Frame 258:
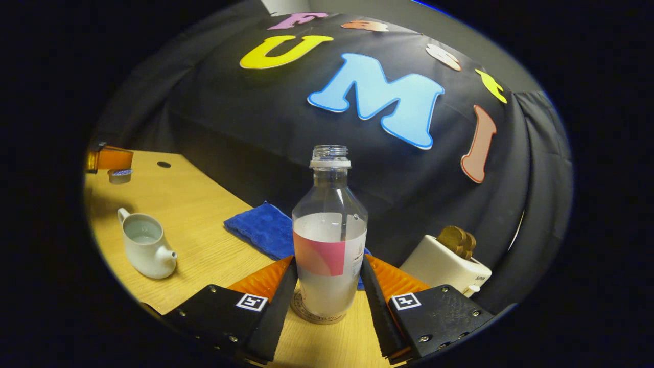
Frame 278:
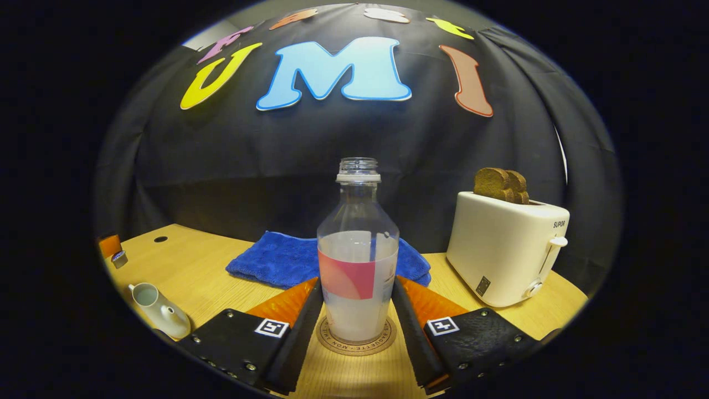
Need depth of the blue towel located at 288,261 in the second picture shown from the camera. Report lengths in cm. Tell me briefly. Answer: Close to 27.4 centimeters.
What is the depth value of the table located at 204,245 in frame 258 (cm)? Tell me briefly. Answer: 20.2 centimeters or so.
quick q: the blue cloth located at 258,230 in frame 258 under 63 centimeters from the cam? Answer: yes
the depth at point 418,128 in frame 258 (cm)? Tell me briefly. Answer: That's 36.3 centimeters.
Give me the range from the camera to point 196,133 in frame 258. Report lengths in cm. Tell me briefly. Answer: Point 196,133 in frame 258 sits about 41.3 centimeters away.
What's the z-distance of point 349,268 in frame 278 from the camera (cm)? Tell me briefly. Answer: I'd estimate 9.6 centimeters.
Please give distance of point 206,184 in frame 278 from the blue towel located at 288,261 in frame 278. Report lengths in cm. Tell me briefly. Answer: Estimated: 36.3 centimeters.
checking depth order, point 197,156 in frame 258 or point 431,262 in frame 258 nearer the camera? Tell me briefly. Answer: That's point 431,262 in frame 258.
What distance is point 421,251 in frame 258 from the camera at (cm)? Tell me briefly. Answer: That's 30.0 centimeters.
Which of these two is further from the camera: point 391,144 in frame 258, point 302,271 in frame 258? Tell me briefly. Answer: Point 391,144 in frame 258 sits farther back.
